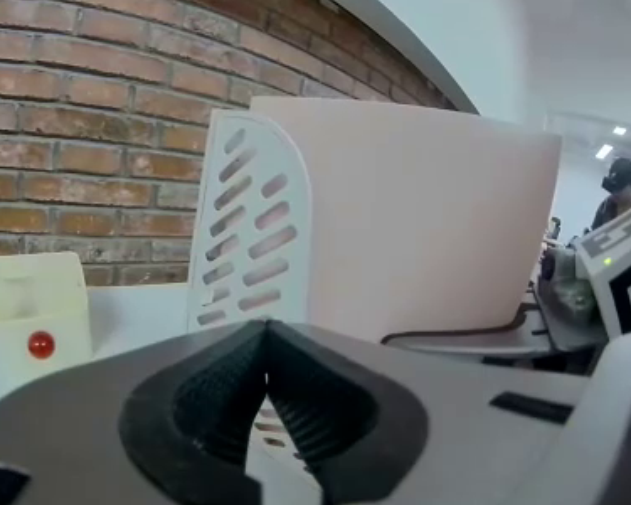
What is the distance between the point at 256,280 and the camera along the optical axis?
19.1 cm

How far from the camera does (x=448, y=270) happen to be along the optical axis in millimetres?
164

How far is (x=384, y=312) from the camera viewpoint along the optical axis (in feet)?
0.574

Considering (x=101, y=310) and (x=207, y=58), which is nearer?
(x=101, y=310)

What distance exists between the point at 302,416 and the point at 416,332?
0.099m

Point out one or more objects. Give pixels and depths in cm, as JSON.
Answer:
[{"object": "holder", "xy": [256, 217], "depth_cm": 18.0}, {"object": "folder", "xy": [424, 217], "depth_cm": 16.2}]

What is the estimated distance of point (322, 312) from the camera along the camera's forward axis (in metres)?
0.177

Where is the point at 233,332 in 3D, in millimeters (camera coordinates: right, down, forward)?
(-33, 34, 102)

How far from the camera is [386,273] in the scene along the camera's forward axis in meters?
0.170

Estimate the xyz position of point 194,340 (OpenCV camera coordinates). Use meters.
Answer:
(-0.045, 0.036, 0.092)

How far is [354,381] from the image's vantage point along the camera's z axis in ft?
0.246

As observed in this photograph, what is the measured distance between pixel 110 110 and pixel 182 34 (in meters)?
0.193

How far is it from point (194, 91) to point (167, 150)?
4.89 inches

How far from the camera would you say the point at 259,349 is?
105 millimetres

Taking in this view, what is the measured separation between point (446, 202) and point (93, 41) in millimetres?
522

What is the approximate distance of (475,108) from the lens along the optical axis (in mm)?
972

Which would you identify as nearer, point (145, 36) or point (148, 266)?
point (145, 36)

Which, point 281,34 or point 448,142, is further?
point 281,34
